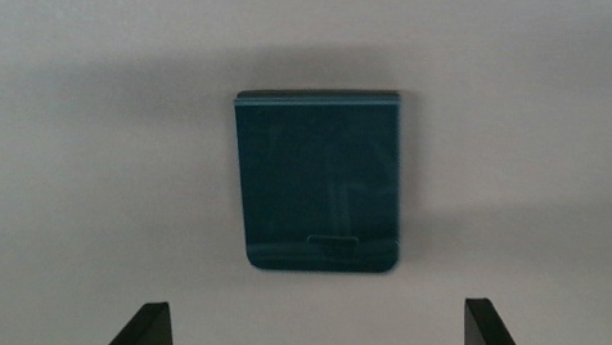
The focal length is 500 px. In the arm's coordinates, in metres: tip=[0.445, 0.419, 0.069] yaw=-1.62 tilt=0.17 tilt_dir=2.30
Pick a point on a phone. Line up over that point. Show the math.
Phone: pixel (320, 179)
Going straight down, the gripper lands at: (340, 237)
Error right in the image ≈ -0.007 m
Error up in the image ≈ 0.027 m
Image right, in the arm's axes = (cos(yaw), sin(yaw)) = (cos(-1.62), sin(-1.62)) = (-0.049, -0.999)
Image up, in the arm's axes = (-sin(yaw), cos(yaw)) = (0.999, -0.049)
Move = error right * image right + error up * image up = -0.007 * (-0.049, -0.999) + 0.027 * (0.999, -0.049) = (0.027, 0.006) m
Goal = tip + move = (0.445, 0.419) + (0.027, 0.006) = (0.472, 0.425) m
Length of the move = sqrt(0.027^2 + 0.006^2) = 0.028 m
Lined up to begin with (within 0.02 m)? 0.028 >= 0.02, so no
